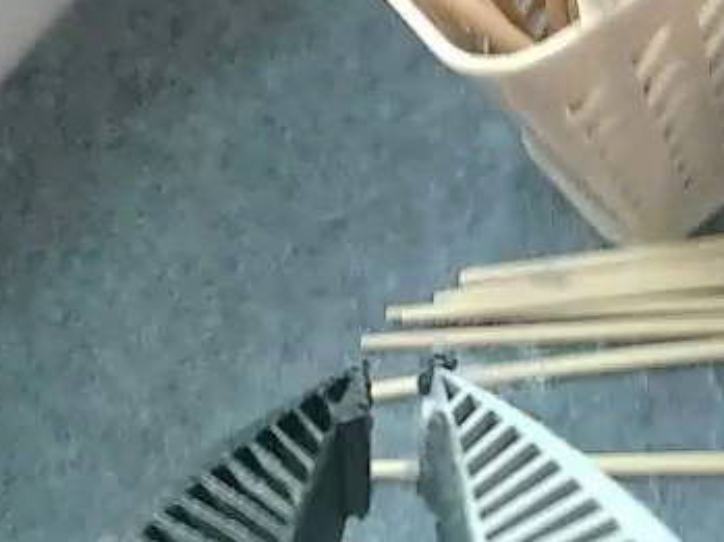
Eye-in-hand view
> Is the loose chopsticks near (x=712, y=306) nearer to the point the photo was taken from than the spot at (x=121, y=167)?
yes
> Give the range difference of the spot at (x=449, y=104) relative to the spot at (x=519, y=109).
approx. 15.5 cm
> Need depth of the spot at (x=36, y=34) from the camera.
approx. 45.2 cm
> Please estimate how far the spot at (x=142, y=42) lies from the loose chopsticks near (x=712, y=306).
approx. 27.2 cm
